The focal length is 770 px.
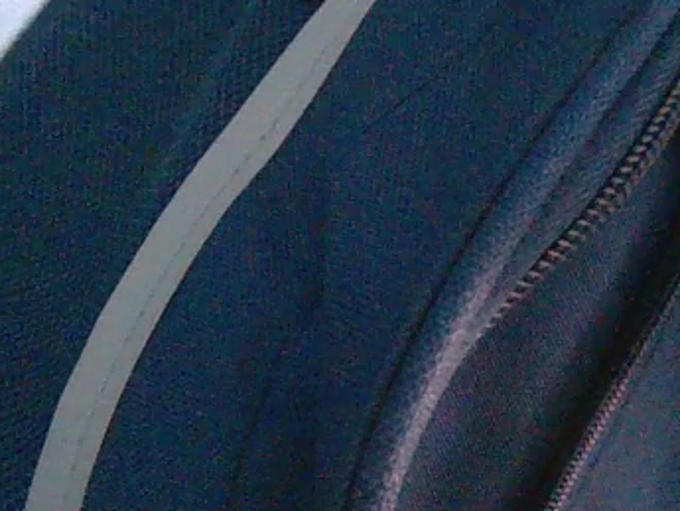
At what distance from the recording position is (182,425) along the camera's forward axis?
0.12m

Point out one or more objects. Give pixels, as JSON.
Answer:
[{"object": "bag", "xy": [196, 107]}]

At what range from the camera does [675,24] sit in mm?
89

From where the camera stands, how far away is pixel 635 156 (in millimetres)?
87

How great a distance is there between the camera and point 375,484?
76 mm

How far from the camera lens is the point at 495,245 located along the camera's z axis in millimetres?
82

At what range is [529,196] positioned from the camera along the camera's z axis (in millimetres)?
83
